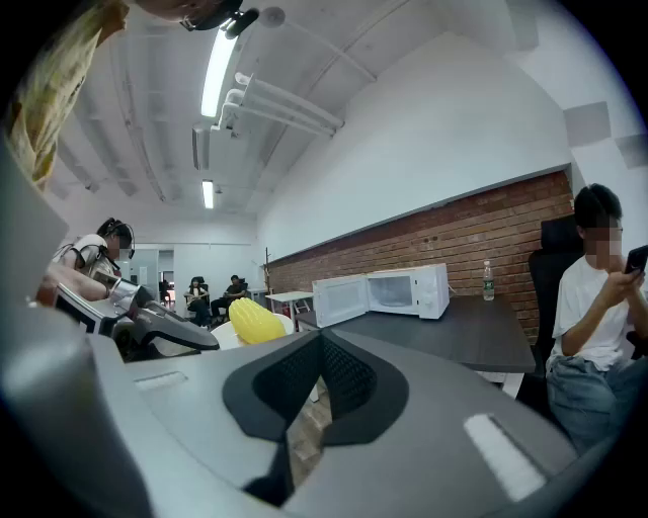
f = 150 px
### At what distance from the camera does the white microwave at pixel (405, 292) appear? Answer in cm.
99.1 centimetres.

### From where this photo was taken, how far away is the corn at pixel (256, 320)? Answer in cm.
19.1 centimetres.

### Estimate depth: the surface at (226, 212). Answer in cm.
397.9 centimetres.

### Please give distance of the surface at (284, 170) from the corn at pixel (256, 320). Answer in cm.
317.9 centimetres.

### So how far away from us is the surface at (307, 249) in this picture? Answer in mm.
2267 millimetres.

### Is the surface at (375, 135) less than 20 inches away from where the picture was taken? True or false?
False.

